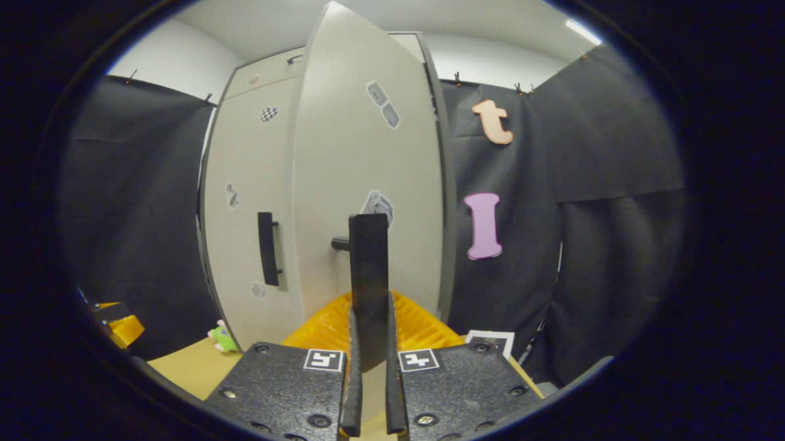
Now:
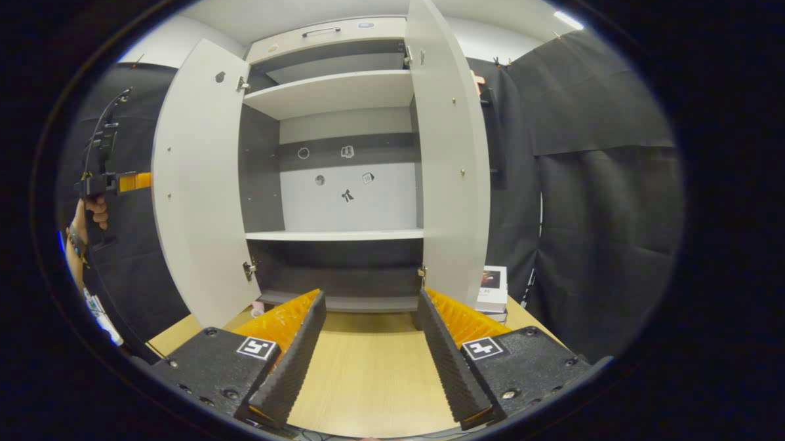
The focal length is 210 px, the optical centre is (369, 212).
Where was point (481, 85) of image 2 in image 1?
[502, 119]
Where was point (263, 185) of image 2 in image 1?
hidden
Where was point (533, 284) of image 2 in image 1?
[541, 330]
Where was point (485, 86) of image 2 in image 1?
[507, 119]
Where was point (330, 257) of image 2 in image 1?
hidden
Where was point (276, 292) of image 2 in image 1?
hidden
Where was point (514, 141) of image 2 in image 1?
[536, 186]
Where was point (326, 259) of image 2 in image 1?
hidden
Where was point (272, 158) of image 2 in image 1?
hidden
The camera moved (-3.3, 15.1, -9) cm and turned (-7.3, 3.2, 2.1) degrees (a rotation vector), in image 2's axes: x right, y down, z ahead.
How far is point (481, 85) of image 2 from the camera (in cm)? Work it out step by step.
Same point in image 1: (502, 119)
Lens distortion: too large to triangulate
Estimated depth ≈ 79.6 cm
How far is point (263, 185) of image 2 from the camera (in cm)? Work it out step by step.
Same point in image 1: hidden, so can't triangulate
Estimated depth ≈ 61.9 cm
